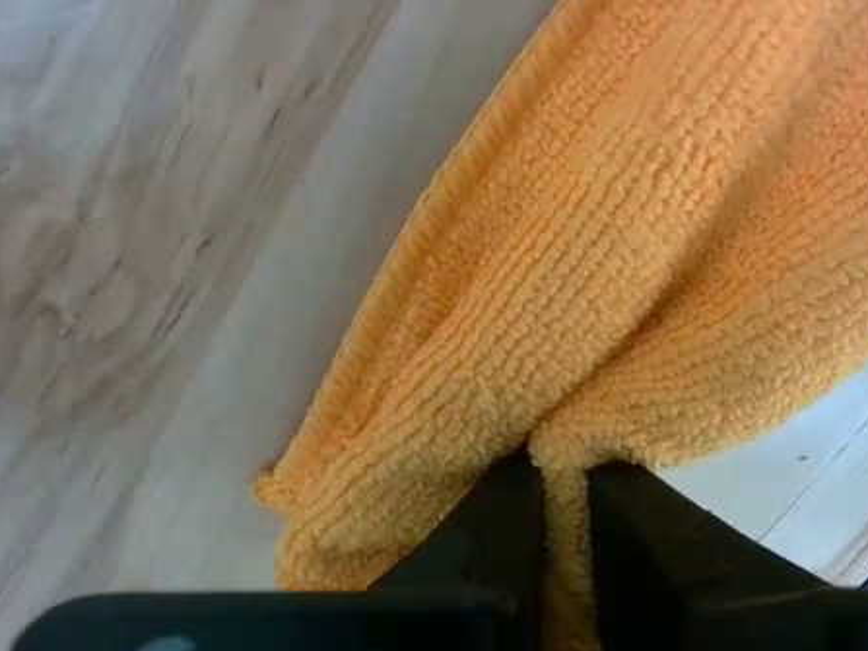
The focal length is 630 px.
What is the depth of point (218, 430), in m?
0.094
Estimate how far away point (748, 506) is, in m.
0.143
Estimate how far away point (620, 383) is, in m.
0.092
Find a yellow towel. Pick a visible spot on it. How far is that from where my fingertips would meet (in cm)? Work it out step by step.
Where the fingertips would meet: pixel (554, 466), depth ≈ 11.0 cm
Yellow towel: pixel (744, 171), depth ≈ 8.6 cm
Ahead = object depth - fingertip depth = 8.6 - 11.0 = -2.4 cm
Right of the fingertips ≈ 2.4 cm
Down from the fingertips ≈ -4.4 cm
Total distance = √(ahead² + right² + down²) = √((-2.4)² + 2.4² + (-4.4)²) = 5.6 cm
